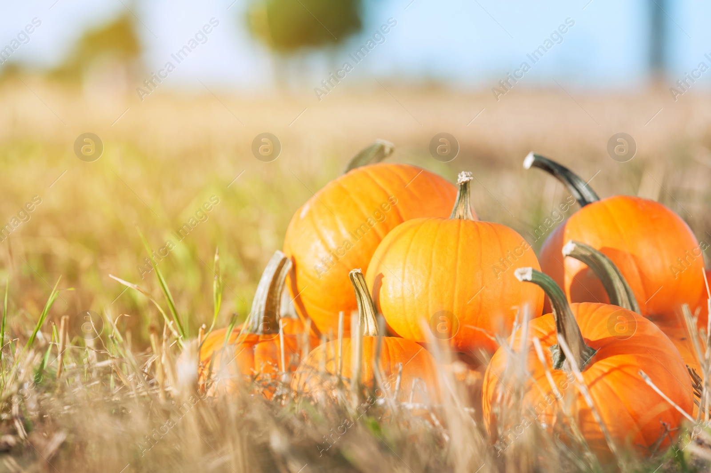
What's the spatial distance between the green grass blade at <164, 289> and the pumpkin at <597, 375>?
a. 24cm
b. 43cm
b
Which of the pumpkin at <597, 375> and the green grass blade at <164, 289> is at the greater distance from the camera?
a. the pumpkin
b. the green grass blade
b
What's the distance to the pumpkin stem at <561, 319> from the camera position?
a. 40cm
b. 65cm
b
